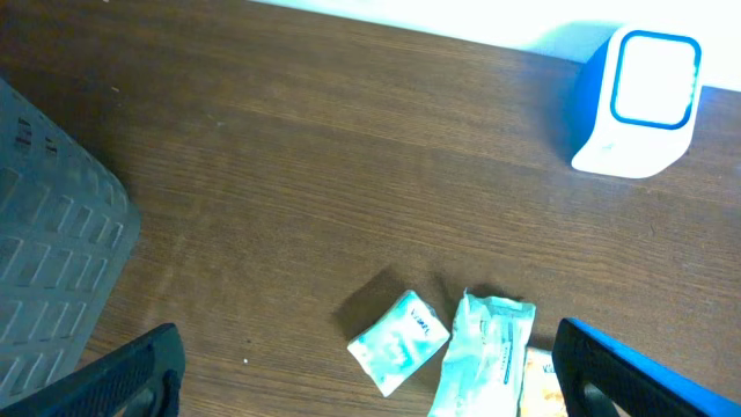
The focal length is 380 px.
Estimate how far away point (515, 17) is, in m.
0.410
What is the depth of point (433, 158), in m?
0.403
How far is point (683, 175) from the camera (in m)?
0.409
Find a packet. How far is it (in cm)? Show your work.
Pixel: (395, 346)
Opposite edges: (365, 372), (433, 310)
Apparent span = sqrt((433 - 365)^2 + (372 - 310)^2) = 92 px
True span ≈ 7.7 cm
Depth = focal length * true span / apparent span = 380 * 7.7 / 92 = 31.8 cm
